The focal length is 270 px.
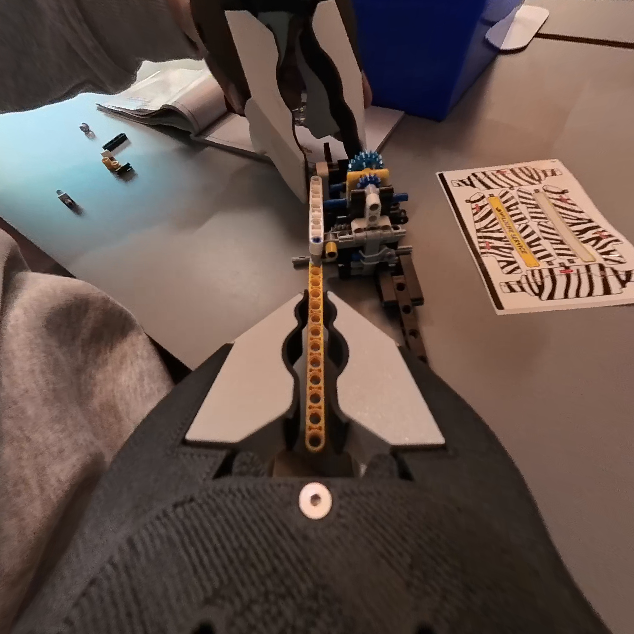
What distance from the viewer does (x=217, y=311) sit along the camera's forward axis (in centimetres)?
18.4

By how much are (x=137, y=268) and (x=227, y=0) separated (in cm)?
17.4

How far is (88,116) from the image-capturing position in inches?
13.35

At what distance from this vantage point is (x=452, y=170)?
23.8 cm

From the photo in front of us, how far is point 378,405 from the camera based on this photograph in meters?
0.073

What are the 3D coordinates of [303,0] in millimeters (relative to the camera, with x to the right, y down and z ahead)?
(-8, -189, 159)

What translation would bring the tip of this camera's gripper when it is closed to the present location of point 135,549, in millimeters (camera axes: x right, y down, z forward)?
(-30, 53, -109)

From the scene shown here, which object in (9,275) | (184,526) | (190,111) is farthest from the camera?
(190,111)

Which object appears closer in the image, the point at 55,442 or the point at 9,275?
the point at 55,442

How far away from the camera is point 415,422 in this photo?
69mm

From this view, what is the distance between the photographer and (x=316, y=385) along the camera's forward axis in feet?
0.374

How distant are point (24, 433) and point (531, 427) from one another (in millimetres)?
219

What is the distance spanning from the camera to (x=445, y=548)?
4.4 centimetres

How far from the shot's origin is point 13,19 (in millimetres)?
183

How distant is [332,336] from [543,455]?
0.122 m

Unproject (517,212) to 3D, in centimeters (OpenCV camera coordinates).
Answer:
(15.7, -8.2, 20.8)

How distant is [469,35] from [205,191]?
254 millimetres

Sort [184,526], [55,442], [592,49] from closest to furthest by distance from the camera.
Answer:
[184,526] → [55,442] → [592,49]

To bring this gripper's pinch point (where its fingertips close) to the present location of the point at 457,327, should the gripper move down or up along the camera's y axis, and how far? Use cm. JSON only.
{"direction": "down", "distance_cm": 2.1}

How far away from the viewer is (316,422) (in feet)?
0.360

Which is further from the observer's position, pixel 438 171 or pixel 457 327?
pixel 438 171

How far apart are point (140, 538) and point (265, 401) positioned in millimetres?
36

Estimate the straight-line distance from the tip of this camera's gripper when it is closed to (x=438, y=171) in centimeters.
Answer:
18.0

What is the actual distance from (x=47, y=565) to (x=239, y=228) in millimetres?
207

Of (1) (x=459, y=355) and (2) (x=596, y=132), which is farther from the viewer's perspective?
(2) (x=596, y=132)

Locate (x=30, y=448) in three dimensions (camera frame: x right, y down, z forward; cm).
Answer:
(-10.2, 4.7, 9.5)

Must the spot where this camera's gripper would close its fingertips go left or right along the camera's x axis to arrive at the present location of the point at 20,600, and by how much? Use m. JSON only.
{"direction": "left", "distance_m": 0.086}
